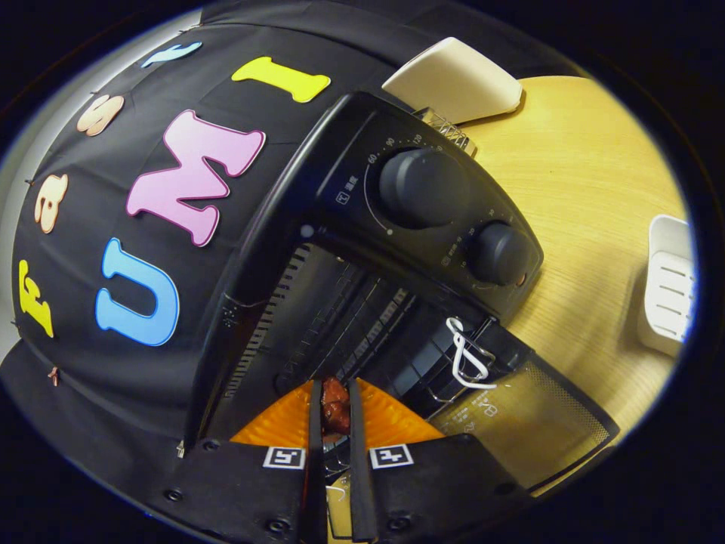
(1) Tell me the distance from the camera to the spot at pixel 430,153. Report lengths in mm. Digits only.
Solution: 87
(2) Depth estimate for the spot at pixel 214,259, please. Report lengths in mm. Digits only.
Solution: 542
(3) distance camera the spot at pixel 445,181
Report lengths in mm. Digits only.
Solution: 93
